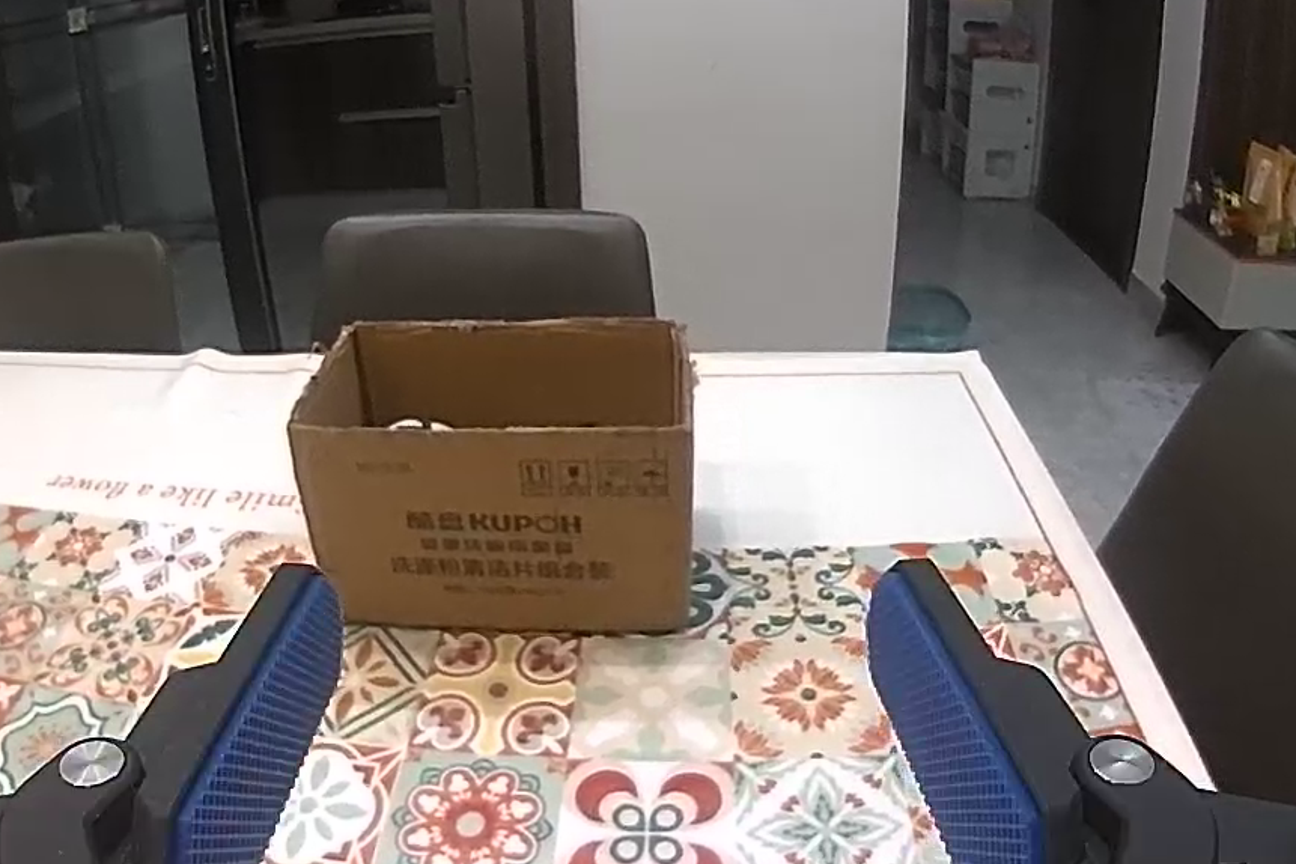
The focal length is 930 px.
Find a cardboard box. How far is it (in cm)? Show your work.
Position in the image: (542, 511)
Edge pixels: (295, 474), (691, 474)
Span in the image = 691 - 295 = 396 px
Real span ≈ 22.9 cm
Depth = focal length · real span / span in the image = 930 · 22.9 / 396 = 53.8 cm
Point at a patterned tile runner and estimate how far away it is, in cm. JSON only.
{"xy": [726, 762], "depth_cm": 46.4}
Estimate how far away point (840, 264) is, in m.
1.723
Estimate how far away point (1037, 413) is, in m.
2.135
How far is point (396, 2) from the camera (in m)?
3.718
